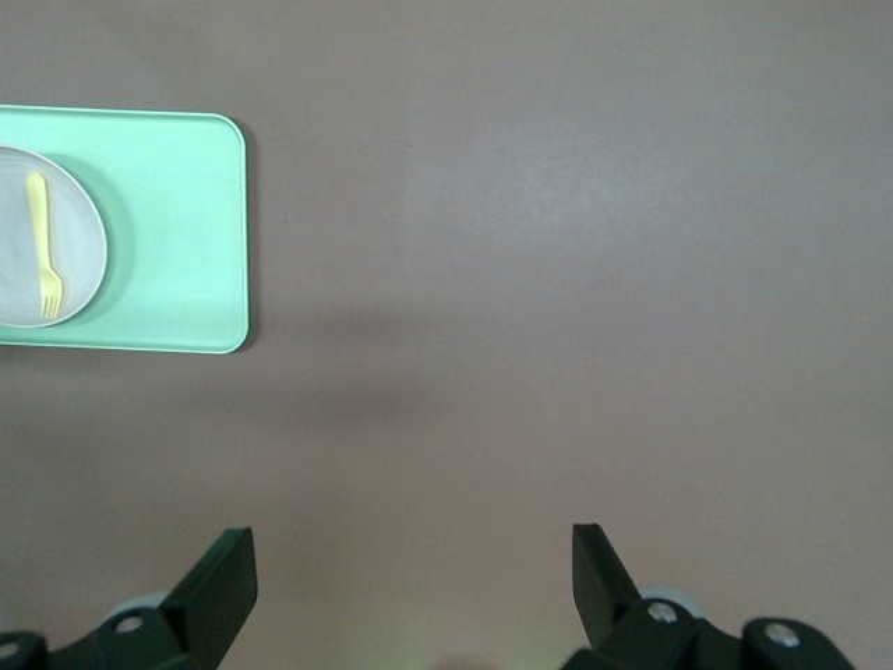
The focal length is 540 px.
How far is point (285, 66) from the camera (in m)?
0.579
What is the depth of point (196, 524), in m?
0.670
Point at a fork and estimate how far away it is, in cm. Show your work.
Position in the image: (38, 198)
Endpoints: (37, 171), (53, 317)
Apparent size = sqrt((53 - 37)^2 + (317 - 171)^2) = 147 px
Actual size ≈ 16.3 cm
Depth = focal length * actual size / apparent size = 540 * 16.3 / 147 = 59.9 cm
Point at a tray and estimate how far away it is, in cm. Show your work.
Position in the image: (162, 173)
Endpoints: (124, 110), (124, 348)
Apparent size = 348 - 110 = 238 px
Actual size ≈ 26.7 cm
Depth = focal length * actual size / apparent size = 540 * 26.7 / 238 = 60.6 cm
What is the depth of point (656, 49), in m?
0.567
